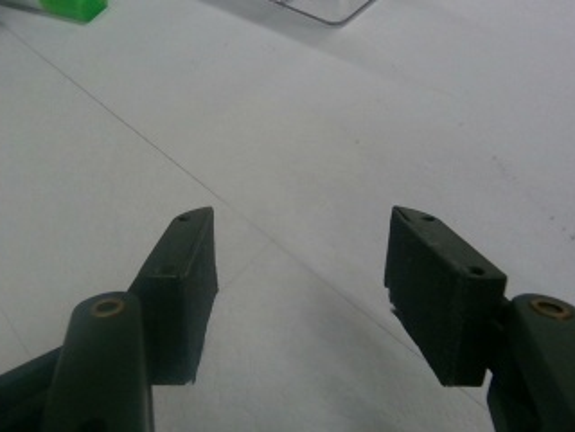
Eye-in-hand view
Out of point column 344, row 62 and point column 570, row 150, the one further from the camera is point column 344, row 62.
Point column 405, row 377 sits 0.126 m from the camera.
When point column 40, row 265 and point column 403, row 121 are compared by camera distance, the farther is point column 403, row 121.
